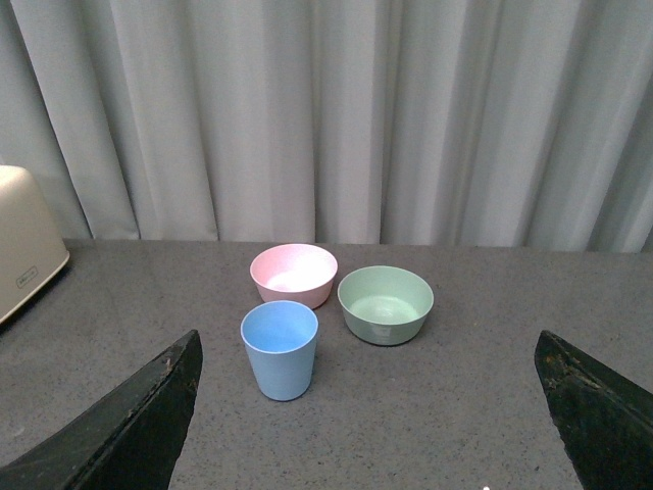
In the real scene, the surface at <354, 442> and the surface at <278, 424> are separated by 0.077 meters, point to point.
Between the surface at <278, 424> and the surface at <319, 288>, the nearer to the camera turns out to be the surface at <278, 424>.
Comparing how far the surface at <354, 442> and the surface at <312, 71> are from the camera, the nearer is the surface at <354, 442>.
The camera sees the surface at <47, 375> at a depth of 0.458 meters.
